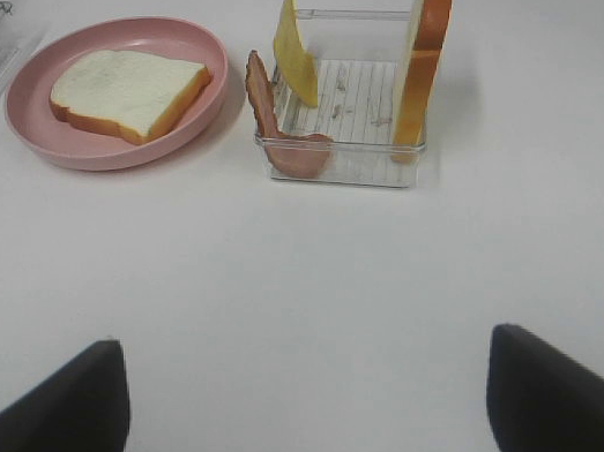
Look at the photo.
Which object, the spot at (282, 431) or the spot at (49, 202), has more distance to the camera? spot at (49, 202)
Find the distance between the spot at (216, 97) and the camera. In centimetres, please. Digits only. 51.0
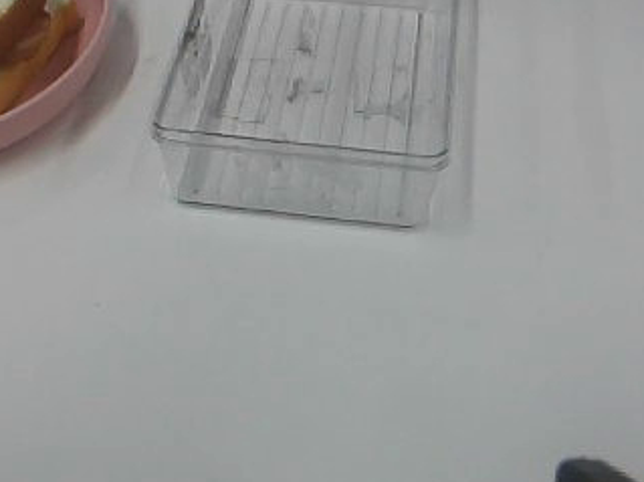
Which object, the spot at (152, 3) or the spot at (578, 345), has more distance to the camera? spot at (152, 3)
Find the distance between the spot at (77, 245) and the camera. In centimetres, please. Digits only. 46.5
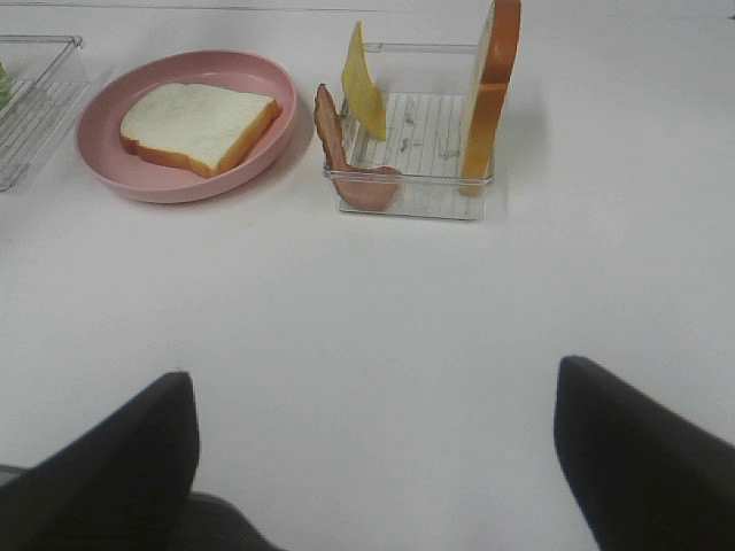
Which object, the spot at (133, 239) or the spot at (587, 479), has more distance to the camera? spot at (133, 239)
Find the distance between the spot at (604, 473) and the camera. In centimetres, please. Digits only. 10.0
